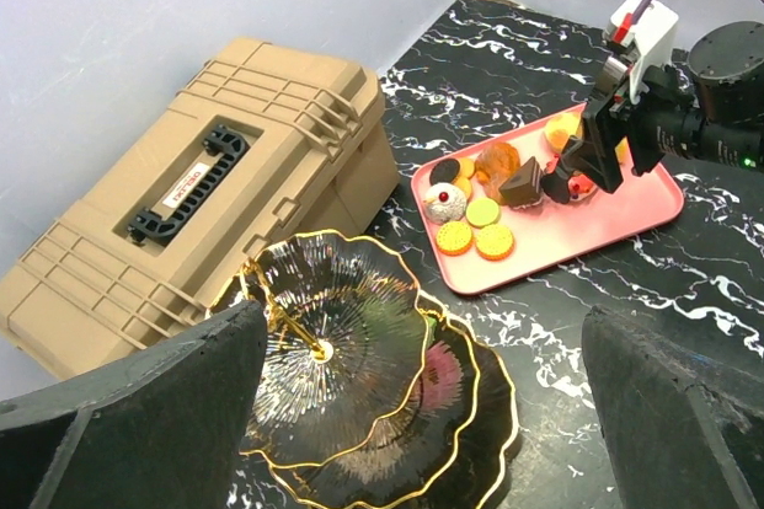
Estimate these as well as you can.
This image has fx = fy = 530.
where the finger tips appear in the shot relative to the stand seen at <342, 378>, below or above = above
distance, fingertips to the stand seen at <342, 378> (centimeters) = 23
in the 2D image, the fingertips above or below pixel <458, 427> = above
